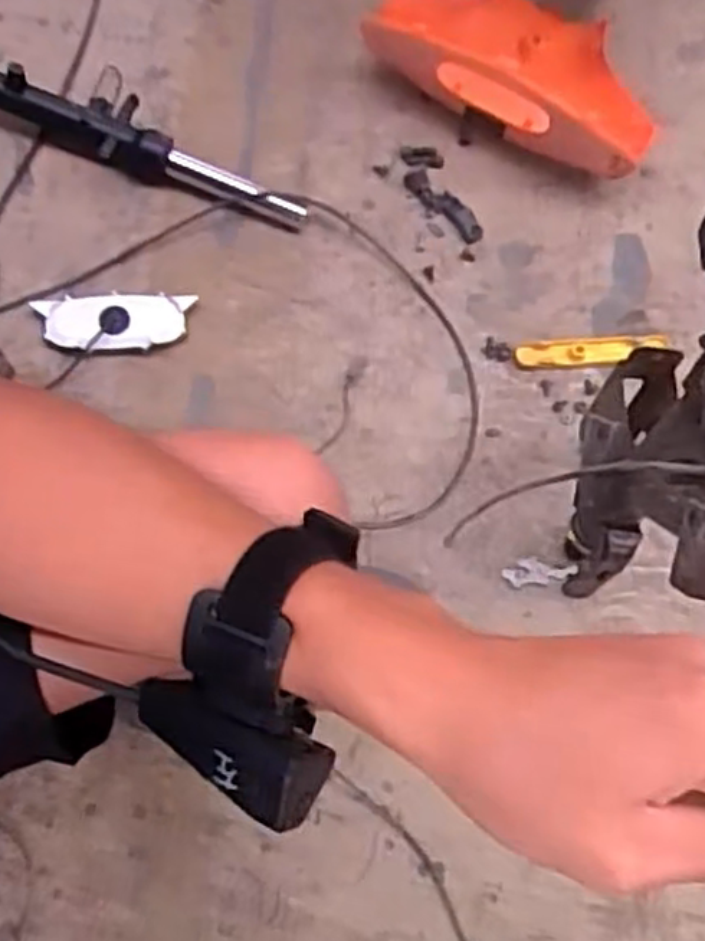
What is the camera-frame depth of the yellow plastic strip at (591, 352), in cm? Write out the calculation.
Edges: (512, 358), (671, 347)
Physical size across the view ≈ 15.6 cm
Apparent size = √((671 - 512)² + (358 - 347)²) = 159 px
Focal length ≈ 960 px
Distance from the camera = focal length × physical size / apparent size = 960 × 15.6 / 159 = 94.2 cm
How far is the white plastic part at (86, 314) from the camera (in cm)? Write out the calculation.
Edges: (29, 303), (197, 302)
Physical size across the view ≈ 16.0 cm
Apparent size = √((197 - 29)² + (303 - 302)²) = 168 px
Distance from the camera = focal length × physical size / apparent size = 960 × 16.0 / 168 = 91.4 cm
